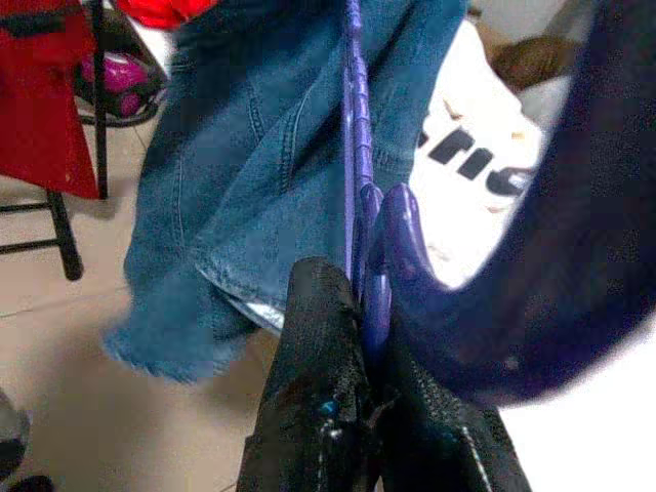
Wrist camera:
1. Tell me the distance between the surface at (599, 253) and the surface at (368, 368).
3.9 centimetres
2. How much larger is the depth of the surface at (368, 368) than that of the surface at (544, 186)?
2.1 centimetres
3. From the camera's point of view, how much farther is the surface at (379, 286) than the surface at (599, 253)?
3.0 centimetres
4. Range to the surface at (613, 213)?
4.3 centimetres
5. What is the distance between the camera and the surface at (291, 362)?
6.3 centimetres
6. What depth would a depth sensor at the camera report for the surface at (171, 425)?
81.1 centimetres
7. Determine the distance from the surface at (379, 286) to the surface at (291, 362).
2.1 centimetres
